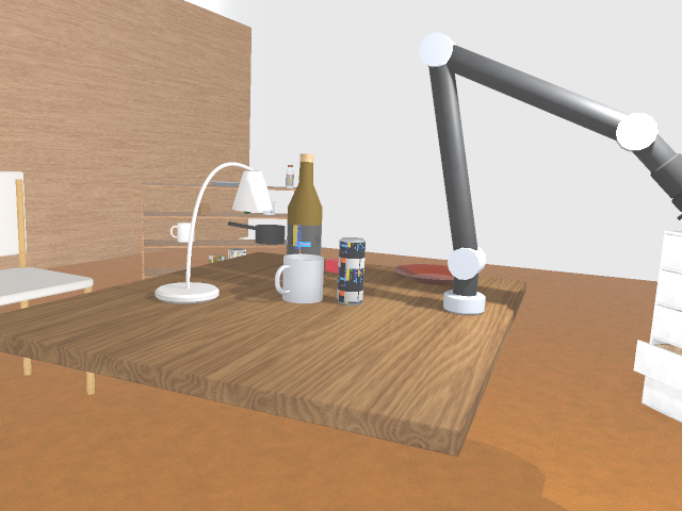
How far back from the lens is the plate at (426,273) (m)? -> It's roughly 1.51 m from the lens.
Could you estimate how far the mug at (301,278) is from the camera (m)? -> Depth: 1.13 m.
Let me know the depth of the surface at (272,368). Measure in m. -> Maybe 0.77 m.
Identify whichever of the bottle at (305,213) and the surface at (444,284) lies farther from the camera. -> The surface at (444,284) is the more distant one.
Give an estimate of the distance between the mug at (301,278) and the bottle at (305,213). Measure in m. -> Somewhere around 0.15 m.
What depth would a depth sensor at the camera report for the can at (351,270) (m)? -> Approximately 1.13 m.
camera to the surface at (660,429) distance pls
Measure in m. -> 2.11 m from the camera.
